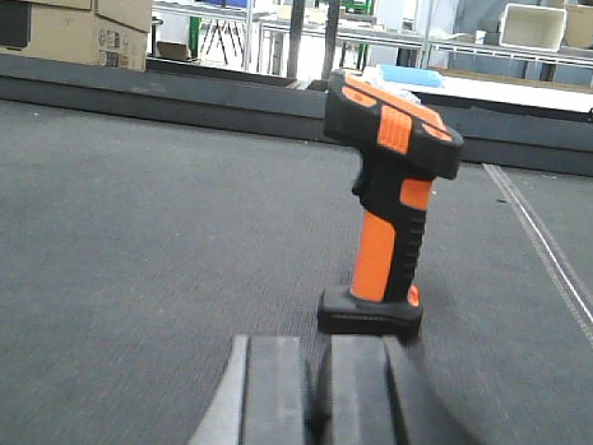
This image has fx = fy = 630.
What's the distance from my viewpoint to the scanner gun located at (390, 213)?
Somewhere near 0.393m.
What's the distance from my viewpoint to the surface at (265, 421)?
Somewhere near 0.093m.
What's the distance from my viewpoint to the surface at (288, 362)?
Somewhere near 0.106m.
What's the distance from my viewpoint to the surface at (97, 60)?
Somewhere near 1.104m.
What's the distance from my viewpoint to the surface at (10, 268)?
Somewhere near 0.516m.
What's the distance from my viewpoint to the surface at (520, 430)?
Somewhere near 0.376m.
